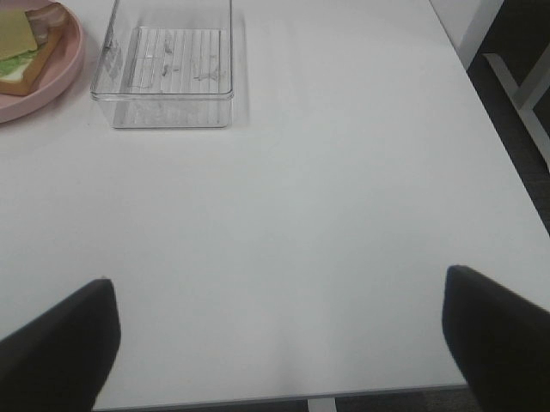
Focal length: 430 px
So is the bread slice near column 20, row 86 left of the fingers, or right of them? Answer in a sentence.

I'd say left.

Wrist camera view: which way, up or down, to aim the gripper at the bread slice near column 20, row 86? Tell me briefly.

In the picture, up.

What is the depth gap between the gripper fingertips and the bread slice near column 20, row 86, along the approach direction only? Tell me briefly.

The bread slice near column 20, row 86: 0.352 metres.

